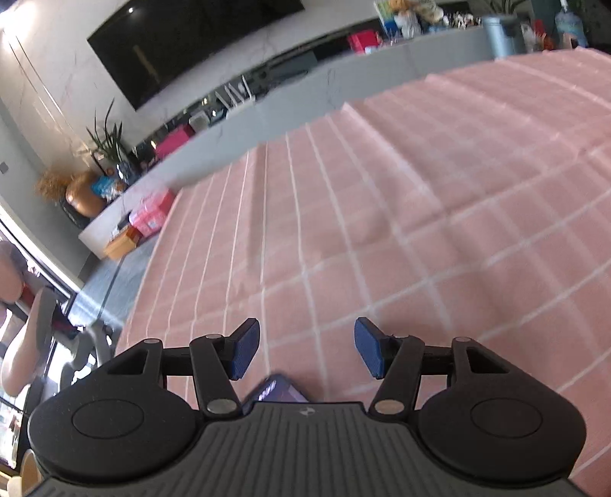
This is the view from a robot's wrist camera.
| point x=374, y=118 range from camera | 14.3 inches |
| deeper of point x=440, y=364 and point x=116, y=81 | point x=116, y=81 |
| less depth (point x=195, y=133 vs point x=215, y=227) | point x=215, y=227 |
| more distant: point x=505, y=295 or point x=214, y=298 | point x=214, y=298 |
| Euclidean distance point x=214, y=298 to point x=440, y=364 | 8.3 inches |
